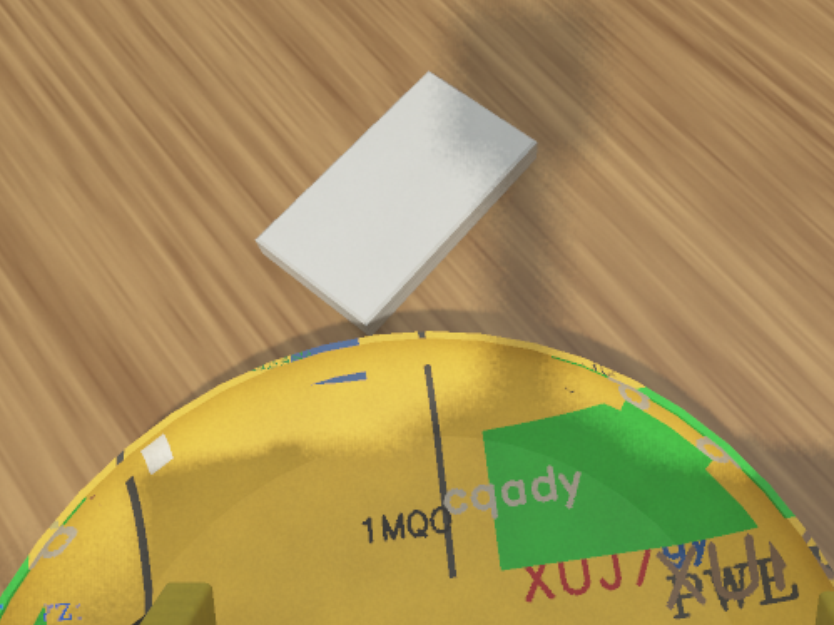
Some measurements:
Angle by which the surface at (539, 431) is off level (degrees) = 31
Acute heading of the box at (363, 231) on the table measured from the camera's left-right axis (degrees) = 49
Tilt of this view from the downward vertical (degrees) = 25
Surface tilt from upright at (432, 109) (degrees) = 90
